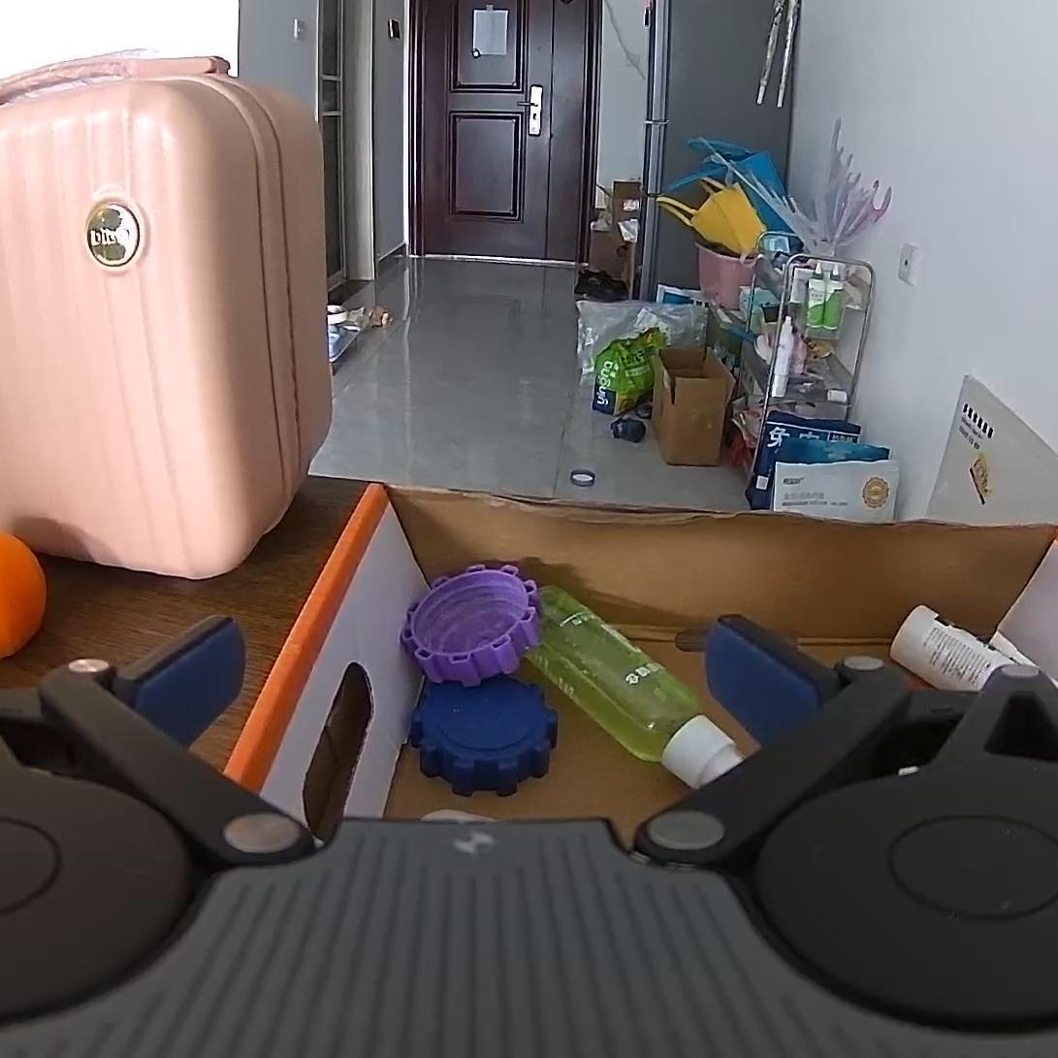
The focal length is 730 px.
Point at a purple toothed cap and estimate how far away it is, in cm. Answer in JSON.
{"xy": [472, 626], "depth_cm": 26.5}
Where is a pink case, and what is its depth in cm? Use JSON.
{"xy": [128, 403], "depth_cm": 28.0}
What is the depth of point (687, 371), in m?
2.210
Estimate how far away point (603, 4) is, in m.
3.697
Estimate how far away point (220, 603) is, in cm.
32.7
